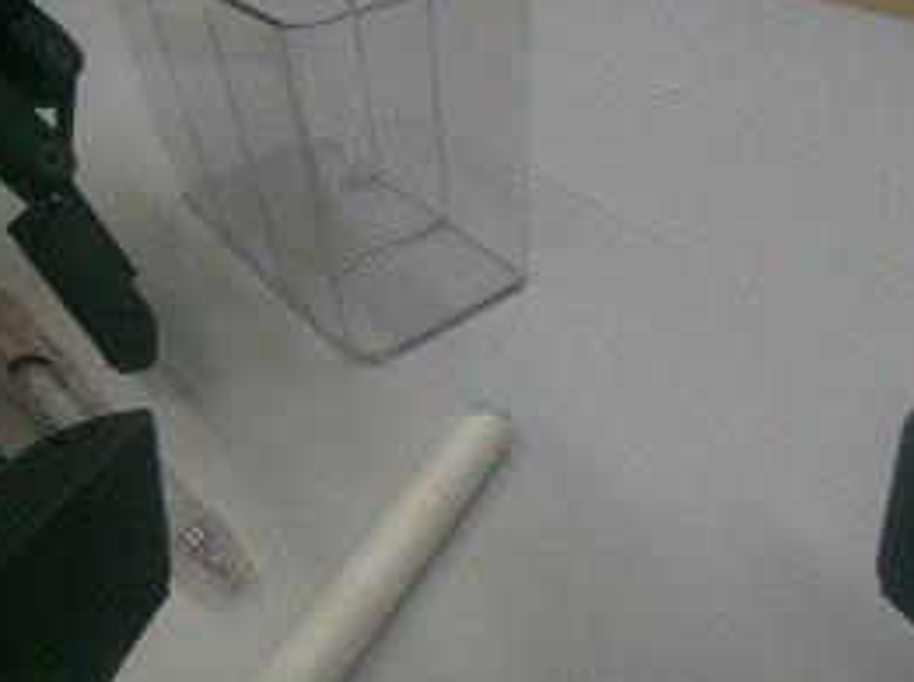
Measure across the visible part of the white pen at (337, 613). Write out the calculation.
True span ≈ 1.1 cm
Opposite edges: (319, 600), (369, 638)
Apparent span = √((369 − 319)² + (638 − 600)²) = 63 px
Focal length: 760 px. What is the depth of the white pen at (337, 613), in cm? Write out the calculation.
Depth = focal length × true span / apparent span = 760 × 1.1 / 63 = 13.3 cm
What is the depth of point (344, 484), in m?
0.172
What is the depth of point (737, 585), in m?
0.148
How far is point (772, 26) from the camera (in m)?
0.355
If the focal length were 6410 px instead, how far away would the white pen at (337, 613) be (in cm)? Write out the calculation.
Depth = focal length × true span / apparent span = 6410 × 1.1 / 63 = 111.9 cm
